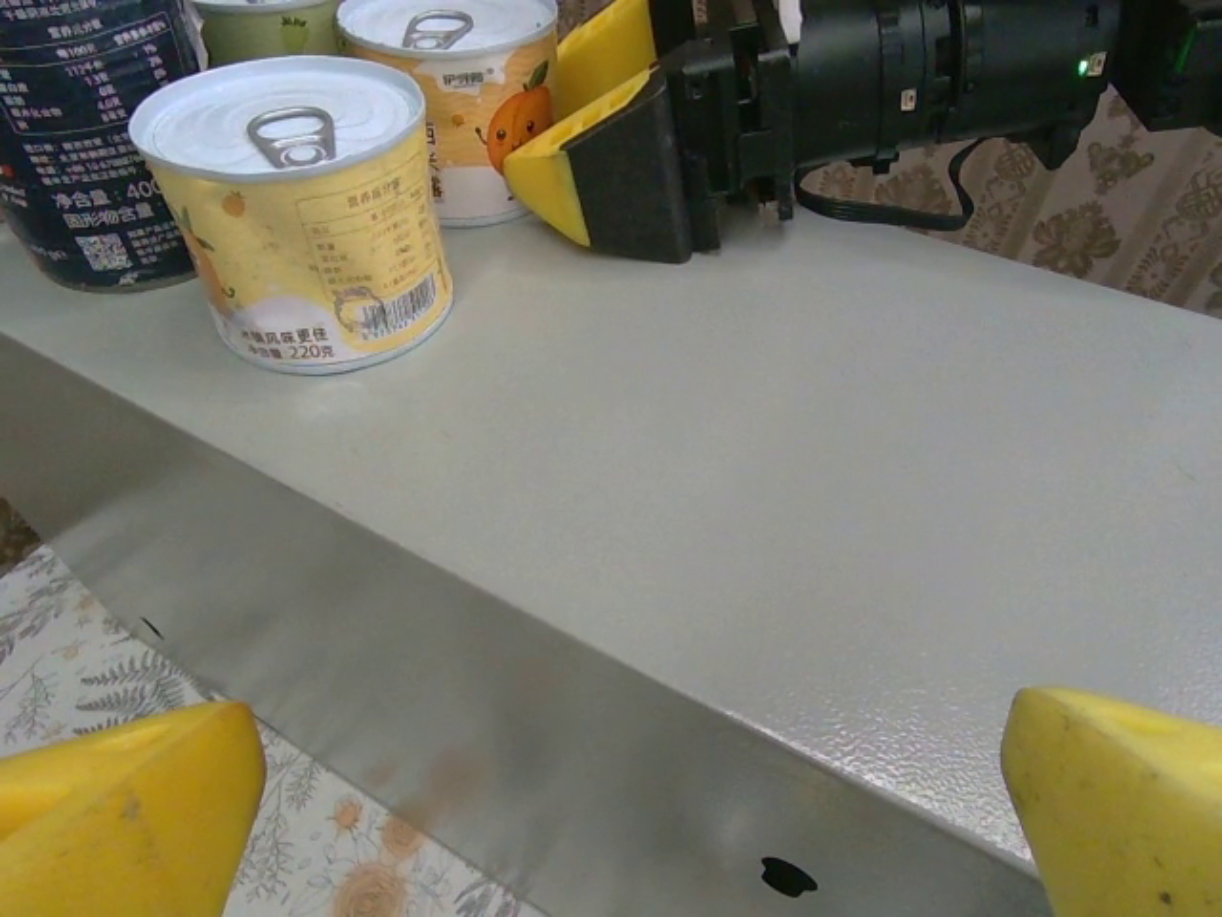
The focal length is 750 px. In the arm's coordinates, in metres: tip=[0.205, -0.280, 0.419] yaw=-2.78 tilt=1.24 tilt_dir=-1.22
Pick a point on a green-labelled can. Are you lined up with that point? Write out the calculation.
Green-labelled can: at (264, 33)
Where the gripper would land if lowered straight down: (626, 866)
Gap right in the picture: about -0.124 m
Gap up in the picture: about 0.247 m
Picture right, in the arm's axes = (cos(yaw), sin(yaw)) = (cos(-2.78), sin(-2.78)) = (-0.935, -0.354)
Picture up, in the arm's axes = (-sin(yaw), cos(yaw)) = (0.354, -0.935)
Move = gap right * picture right + gap up * picture up = -0.124 * (-0.935, -0.354) + 0.247 * (0.354, -0.935) = (0.203, -0.187) m
New position = tip + move = (0.205, -0.280) + (0.203, -0.187) = (0.408, -0.467) m
Length of the move = sqrt(0.203^2 + (-0.187)^2) = 0.276 m
Lined up (within 0.02 m)? 0.276 >= 0.02, so no
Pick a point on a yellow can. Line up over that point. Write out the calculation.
Yellow can: at (287, 161)
Where the gripper would land if lowered straight down: (626, 866)
Gap right in the picture: about -0.082 m
Gap up in the picture: about 0.138 m
Picture right, in the arm's axes = (cos(yaw), sin(yaw)) = (cos(-2.78), sin(-2.78)) = (-0.935, -0.354)
Picture up, in the arm's axes = (-sin(yaw), cos(yaw)) = (0.354, -0.935)
Move = gap right * picture right + gap up * picture up = -0.082 * (-0.935, -0.354) + 0.138 * (0.354, -0.935) = (0.126, -0.100) m
New position = tip + move = (0.205, -0.280) + (0.126, -0.100) = (0.331, -0.380) m
Length of the move = sqrt(0.126^2 + (-0.100)^2) = 0.161 m
Lined up already (within 0.02 m)? 0.161 >= 0.02, so no
